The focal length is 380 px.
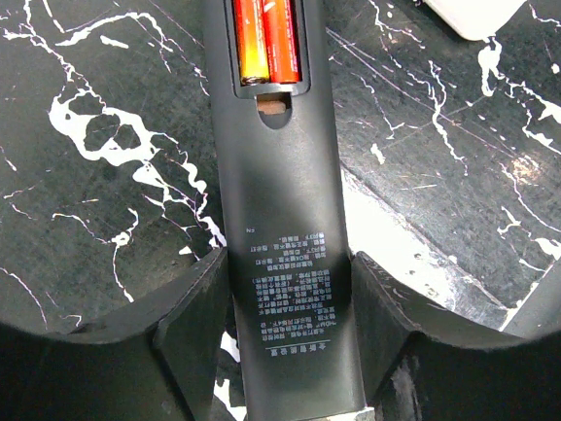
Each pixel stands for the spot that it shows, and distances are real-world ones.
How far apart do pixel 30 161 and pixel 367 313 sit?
139mm

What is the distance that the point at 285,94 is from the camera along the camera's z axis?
0.440 ft

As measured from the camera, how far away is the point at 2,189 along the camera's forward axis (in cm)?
15.0

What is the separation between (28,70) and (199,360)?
0.133m

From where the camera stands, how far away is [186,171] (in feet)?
0.501

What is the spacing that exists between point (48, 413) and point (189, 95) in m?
0.130

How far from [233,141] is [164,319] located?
0.073 metres

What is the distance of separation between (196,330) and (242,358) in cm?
5.7

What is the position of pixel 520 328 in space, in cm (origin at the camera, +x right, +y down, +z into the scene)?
(11.2, 5.5, 17.1)

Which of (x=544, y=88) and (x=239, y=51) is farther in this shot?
(x=544, y=88)

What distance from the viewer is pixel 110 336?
65mm

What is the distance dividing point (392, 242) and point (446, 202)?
2.9 centimetres

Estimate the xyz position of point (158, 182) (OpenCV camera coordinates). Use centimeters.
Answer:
(-4.8, -1.1, 15.2)

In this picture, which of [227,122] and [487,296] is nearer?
[227,122]

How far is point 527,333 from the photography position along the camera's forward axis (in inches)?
6.74

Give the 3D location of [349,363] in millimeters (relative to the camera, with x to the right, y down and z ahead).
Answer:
(25, 56, 137)

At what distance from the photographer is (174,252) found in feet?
0.502

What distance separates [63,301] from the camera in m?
0.152

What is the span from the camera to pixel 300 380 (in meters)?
0.137

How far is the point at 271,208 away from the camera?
135mm

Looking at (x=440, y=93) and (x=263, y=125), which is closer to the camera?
(x=263, y=125)
